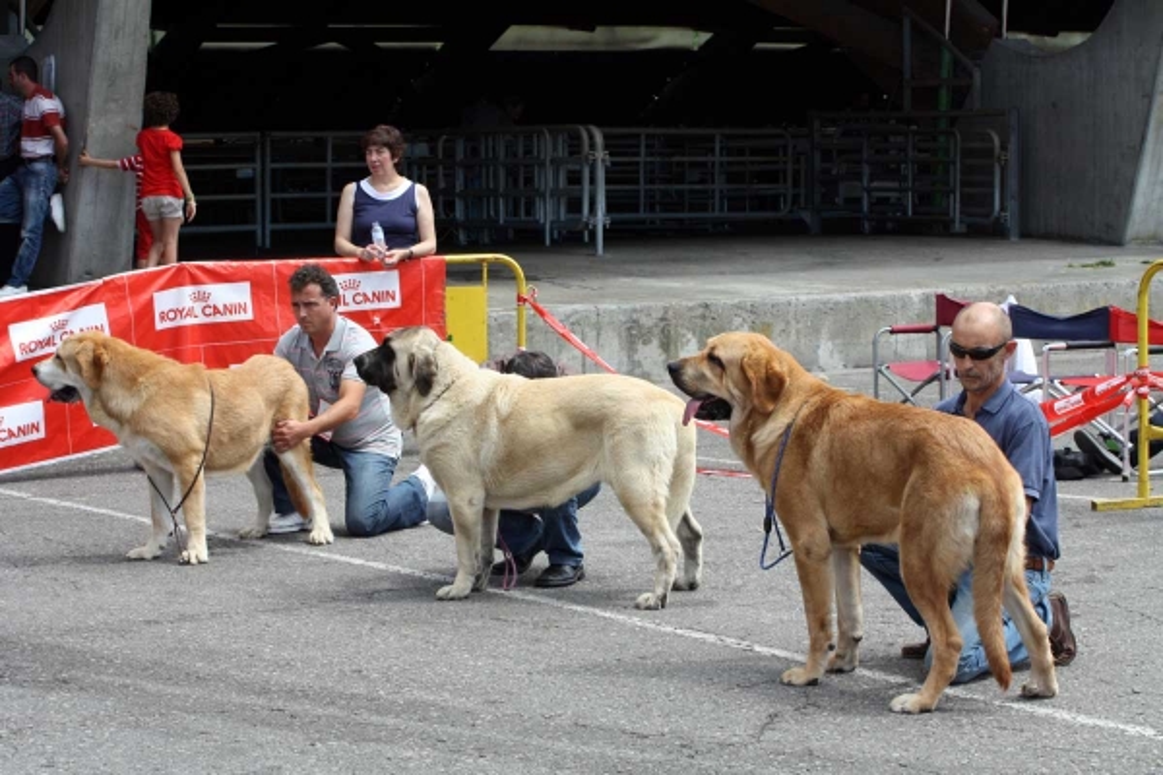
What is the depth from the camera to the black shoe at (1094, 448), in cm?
1145.3
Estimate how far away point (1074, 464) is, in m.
11.453
